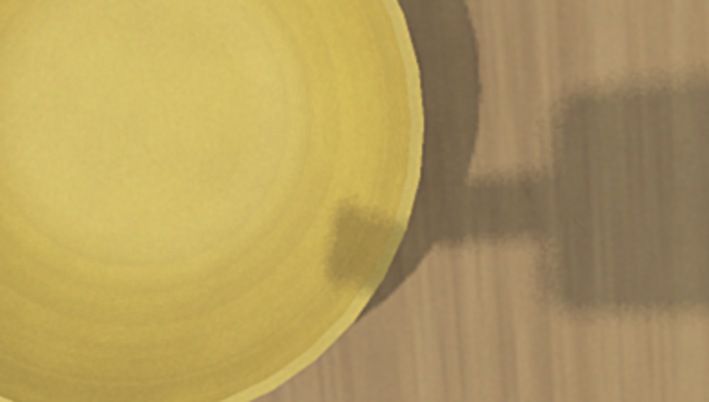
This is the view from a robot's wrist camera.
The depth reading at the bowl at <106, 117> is 10.2 in.
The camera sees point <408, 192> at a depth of 9.1 in.
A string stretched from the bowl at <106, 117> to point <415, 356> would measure 4.2 in.
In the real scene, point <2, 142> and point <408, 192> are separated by 4.4 in, point to point.
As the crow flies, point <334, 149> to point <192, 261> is 2.0 in.
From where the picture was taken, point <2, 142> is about 10.2 in away.
